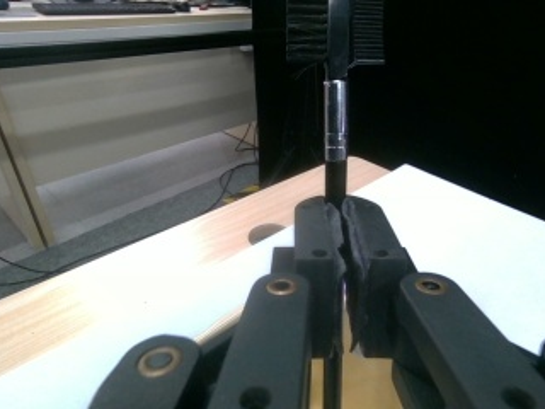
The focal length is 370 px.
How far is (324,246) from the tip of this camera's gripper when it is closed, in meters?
0.031

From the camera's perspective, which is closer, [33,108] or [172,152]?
[33,108]

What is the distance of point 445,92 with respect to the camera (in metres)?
0.811

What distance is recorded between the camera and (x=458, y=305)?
6.3 centimetres

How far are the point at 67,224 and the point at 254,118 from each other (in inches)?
36.42

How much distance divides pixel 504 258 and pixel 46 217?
143.3 cm

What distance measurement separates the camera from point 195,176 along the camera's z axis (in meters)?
1.857

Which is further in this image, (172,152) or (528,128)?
(172,152)

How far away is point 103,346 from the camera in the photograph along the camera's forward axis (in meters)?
0.266

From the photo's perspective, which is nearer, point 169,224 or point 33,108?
point 33,108

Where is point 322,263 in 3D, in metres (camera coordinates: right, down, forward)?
(0.011, 0.012, 0.078)

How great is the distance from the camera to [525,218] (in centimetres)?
41.5

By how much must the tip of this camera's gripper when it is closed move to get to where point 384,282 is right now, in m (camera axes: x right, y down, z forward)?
(0.006, 0.009, -0.035)

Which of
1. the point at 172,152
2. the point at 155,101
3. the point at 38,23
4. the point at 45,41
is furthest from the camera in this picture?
the point at 172,152

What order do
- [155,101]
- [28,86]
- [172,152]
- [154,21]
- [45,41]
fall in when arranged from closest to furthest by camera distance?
1. [45,41]
2. [28,86]
3. [154,21]
4. [155,101]
5. [172,152]

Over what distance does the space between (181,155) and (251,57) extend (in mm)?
639

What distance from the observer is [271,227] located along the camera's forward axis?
0.424 m

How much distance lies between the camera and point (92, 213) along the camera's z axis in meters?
1.558

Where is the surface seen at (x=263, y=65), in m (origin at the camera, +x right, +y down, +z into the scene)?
(-0.030, -0.479, 1.282)

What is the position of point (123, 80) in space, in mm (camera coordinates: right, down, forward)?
(-516, -430, 1326)

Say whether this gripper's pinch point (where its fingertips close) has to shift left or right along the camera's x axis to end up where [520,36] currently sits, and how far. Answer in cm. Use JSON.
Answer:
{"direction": "right", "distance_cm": 45.0}

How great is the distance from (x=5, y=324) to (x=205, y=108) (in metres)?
1.390

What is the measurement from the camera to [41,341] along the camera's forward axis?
0.295m

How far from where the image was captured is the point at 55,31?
1.059 metres

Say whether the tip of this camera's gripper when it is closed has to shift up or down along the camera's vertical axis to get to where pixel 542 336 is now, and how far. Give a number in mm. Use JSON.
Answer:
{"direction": "down", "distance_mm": 97}

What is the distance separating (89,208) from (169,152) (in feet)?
1.720

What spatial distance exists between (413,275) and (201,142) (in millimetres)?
2081
